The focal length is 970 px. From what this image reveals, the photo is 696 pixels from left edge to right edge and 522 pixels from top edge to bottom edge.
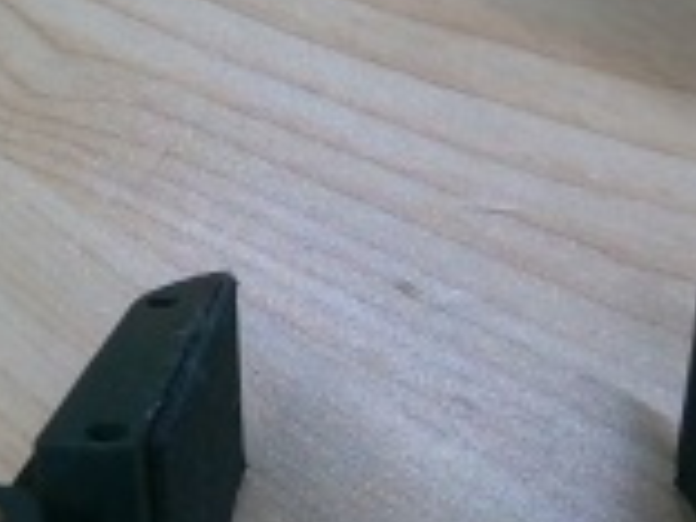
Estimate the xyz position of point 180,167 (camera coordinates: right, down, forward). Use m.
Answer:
(-0.022, -0.012, 0.131)

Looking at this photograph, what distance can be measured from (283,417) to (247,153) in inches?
1.53

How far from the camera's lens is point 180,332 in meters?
0.084

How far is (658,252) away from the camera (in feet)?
0.397

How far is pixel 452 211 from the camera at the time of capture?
0.411 ft

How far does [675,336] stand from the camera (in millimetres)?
115

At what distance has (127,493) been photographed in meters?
0.067

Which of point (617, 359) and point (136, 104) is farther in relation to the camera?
point (136, 104)

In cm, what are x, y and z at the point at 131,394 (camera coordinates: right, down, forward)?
(-1.6, 1.0, 7.4)

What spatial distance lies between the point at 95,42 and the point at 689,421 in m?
0.097

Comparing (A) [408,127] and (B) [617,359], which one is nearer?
(B) [617,359]

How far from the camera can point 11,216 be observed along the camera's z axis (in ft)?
0.417

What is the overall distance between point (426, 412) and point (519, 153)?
0.040 meters

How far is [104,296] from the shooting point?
120 mm

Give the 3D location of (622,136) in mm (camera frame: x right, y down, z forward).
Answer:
(37, -17, 131)

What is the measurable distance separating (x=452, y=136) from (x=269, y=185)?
0.026 meters

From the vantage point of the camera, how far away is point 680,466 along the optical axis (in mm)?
105

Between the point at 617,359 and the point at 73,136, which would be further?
the point at 73,136

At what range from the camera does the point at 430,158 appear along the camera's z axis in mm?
130

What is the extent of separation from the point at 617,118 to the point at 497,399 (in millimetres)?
46

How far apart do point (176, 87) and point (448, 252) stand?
4.6cm
